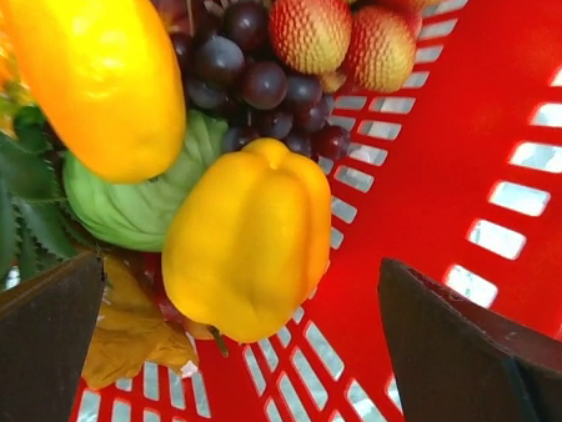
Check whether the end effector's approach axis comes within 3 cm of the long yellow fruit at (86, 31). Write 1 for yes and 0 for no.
0
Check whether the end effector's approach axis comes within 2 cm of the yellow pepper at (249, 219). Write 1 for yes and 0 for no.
0
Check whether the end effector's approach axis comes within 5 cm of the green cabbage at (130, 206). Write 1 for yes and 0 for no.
0
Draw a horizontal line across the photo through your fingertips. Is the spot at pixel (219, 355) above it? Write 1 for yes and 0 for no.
0.
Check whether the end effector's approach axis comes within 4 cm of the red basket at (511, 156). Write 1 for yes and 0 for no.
0
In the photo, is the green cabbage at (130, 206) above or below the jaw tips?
In the photo, the green cabbage at (130, 206) is above the jaw tips.
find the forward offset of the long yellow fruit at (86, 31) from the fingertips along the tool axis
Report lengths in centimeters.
I'd say 7.4 cm.
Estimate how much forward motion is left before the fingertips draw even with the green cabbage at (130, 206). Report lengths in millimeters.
70 mm or so.
